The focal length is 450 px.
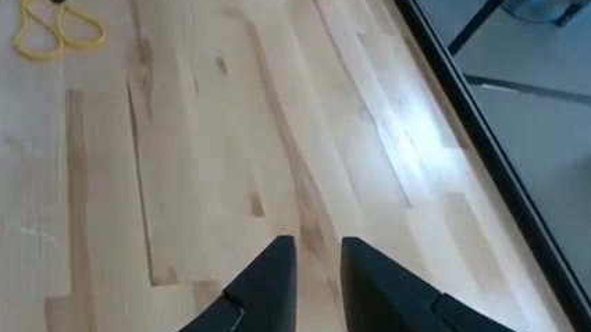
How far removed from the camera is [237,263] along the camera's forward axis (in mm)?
303

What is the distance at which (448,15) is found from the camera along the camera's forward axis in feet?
8.332

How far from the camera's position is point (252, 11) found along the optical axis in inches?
18.65

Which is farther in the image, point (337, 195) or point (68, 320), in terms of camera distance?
point (337, 195)

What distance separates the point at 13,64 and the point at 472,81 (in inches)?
94.07

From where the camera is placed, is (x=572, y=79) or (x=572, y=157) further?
(x=572, y=79)

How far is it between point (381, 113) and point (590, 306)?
0.260 m

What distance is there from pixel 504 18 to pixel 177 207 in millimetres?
3253

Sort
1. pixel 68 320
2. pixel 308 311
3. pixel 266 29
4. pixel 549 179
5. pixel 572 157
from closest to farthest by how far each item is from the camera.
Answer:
pixel 68 320 < pixel 308 311 < pixel 266 29 < pixel 549 179 < pixel 572 157

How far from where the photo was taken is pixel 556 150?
2347 millimetres

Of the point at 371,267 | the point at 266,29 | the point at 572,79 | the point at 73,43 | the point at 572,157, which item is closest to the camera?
the point at 371,267

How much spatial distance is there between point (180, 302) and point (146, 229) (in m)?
0.052

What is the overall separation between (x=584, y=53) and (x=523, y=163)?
1.680 metres

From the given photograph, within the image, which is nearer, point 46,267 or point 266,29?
point 46,267

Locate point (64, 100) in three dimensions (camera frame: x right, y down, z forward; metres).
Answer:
(-0.164, -0.046, 0.319)

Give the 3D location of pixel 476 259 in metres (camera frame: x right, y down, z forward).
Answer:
(0.161, 0.083, 0.404)

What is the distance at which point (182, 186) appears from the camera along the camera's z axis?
0.320 metres

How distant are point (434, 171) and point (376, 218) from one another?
10.4 centimetres

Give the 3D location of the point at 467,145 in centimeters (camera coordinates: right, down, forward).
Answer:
(18.8, -2.2, 50.0)

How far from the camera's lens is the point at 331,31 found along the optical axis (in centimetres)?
51.5

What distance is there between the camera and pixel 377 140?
17.28 inches

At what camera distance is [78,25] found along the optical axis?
364mm

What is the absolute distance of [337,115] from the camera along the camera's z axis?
1.429ft
